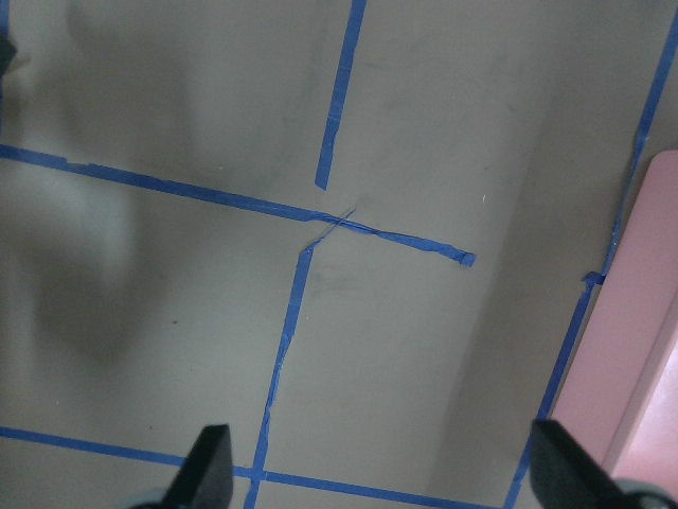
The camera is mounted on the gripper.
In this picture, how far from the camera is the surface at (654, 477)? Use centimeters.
45.7
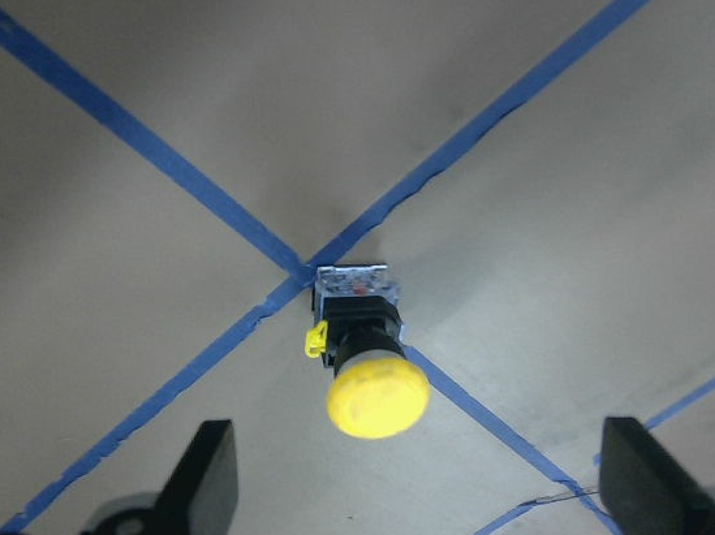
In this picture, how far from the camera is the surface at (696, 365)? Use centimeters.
35.1
